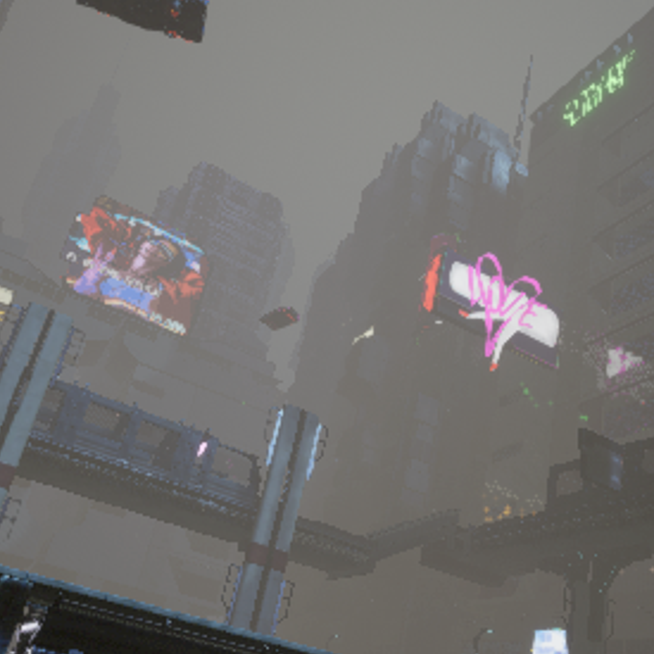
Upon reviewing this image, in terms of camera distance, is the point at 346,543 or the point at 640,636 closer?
the point at 346,543

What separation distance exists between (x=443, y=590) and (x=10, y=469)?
51876 mm

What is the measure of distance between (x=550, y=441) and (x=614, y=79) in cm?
4012

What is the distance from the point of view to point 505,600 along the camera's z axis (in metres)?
62.7

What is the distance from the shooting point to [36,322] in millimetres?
37705

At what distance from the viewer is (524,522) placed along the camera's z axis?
41.9 m

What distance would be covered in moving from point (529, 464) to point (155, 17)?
5234 centimetres

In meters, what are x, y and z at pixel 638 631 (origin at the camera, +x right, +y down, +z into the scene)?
(21.44, 21.08, 49.29)

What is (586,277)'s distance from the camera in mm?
72407

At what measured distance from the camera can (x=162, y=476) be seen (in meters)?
38.8

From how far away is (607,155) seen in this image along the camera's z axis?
78.1 metres

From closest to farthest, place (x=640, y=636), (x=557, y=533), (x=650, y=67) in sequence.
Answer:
(x=557, y=533) < (x=640, y=636) < (x=650, y=67)

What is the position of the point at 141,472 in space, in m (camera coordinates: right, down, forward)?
(-9.30, 7.57, 38.01)

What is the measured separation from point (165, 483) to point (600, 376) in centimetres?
4112

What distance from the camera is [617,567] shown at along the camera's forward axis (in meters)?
39.1

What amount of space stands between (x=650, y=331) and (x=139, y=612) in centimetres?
5749

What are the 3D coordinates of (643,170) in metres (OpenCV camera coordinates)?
(29.67, -14.02, 72.70)

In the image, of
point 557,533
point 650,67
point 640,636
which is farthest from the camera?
point 650,67

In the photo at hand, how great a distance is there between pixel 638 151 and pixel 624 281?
13914mm

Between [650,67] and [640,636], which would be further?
[650,67]

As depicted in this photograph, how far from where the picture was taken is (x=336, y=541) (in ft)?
137

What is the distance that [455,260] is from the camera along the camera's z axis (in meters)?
69.1
